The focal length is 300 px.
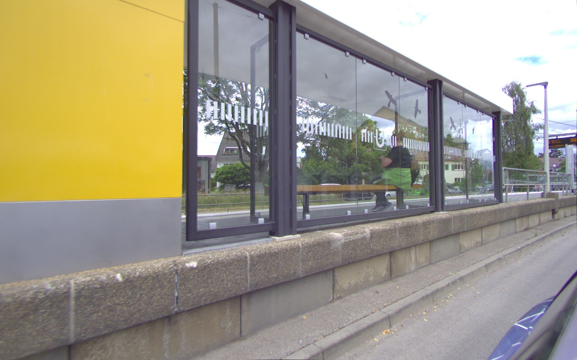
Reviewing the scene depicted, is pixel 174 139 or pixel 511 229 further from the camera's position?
pixel 511 229

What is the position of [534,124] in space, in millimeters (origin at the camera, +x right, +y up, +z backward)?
(30948, 6222, -36931)

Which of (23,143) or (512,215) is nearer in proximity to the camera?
(23,143)

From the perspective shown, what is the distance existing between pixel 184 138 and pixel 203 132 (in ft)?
0.76

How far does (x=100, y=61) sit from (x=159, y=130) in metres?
0.56

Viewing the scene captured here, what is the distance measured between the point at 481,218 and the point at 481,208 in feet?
0.86

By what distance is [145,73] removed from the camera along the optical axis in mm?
2188

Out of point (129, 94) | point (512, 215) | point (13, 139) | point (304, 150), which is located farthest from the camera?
point (304, 150)

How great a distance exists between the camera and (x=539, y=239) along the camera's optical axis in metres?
7.10

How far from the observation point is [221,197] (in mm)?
17528

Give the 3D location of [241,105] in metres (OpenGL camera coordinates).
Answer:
(-0.41, 0.64, -2.80)

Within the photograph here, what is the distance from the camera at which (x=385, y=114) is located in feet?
26.7

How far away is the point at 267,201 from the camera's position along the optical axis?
1864cm

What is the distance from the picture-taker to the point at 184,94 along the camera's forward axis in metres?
2.38

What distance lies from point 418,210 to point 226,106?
3.63 meters

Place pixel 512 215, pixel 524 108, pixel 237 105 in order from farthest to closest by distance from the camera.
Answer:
pixel 524 108
pixel 512 215
pixel 237 105

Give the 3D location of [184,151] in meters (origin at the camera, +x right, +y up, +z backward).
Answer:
(-0.81, 0.19, -2.40)

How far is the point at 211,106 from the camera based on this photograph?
2.59m

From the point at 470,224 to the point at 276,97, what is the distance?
4694mm

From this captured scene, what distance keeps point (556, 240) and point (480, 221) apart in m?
3.37

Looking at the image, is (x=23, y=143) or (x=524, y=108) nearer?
(x=23, y=143)

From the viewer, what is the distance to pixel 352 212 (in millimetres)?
4963

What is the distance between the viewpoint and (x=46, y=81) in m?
1.83
